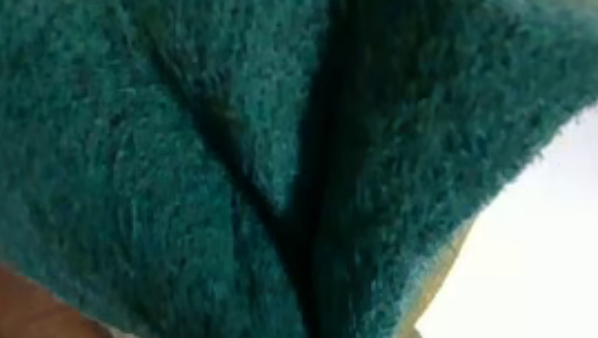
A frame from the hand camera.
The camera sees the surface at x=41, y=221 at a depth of 7.3 cm.
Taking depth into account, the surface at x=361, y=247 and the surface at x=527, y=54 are 2.4 cm apart.
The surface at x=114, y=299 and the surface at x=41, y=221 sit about 1.1 cm from each other.
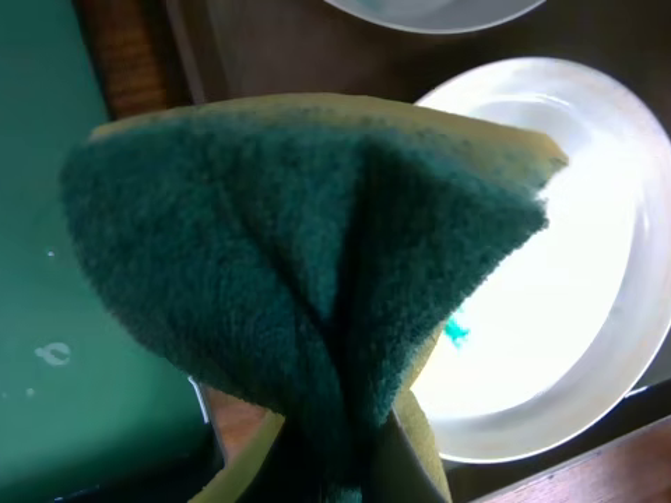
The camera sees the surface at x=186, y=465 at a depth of 19.4 cm.
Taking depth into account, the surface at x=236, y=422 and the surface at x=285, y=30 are 16.7 cm apart.
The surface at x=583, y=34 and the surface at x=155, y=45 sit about 19.2 cm from each other.
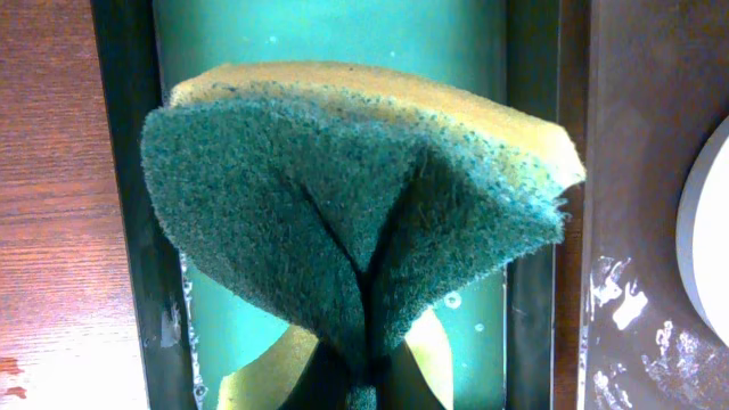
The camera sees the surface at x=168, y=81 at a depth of 18.1 cm.
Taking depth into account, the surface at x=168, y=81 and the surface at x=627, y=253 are 26.7 cm apart.
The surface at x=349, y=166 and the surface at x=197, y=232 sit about 3.2 cm from each other.
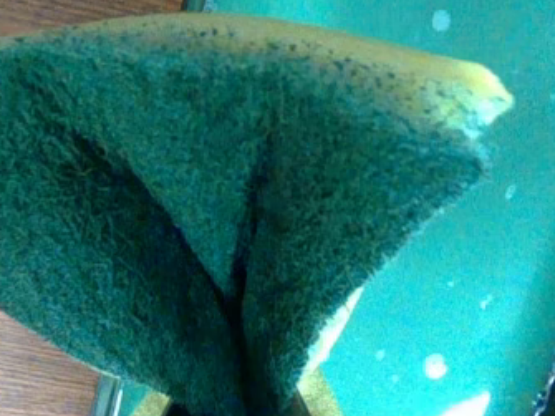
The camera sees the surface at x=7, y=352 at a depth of 19.2 cm.
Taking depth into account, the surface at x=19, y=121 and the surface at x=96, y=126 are 0.9 cm apart.
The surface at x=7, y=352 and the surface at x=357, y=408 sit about 13.7 cm from each other.
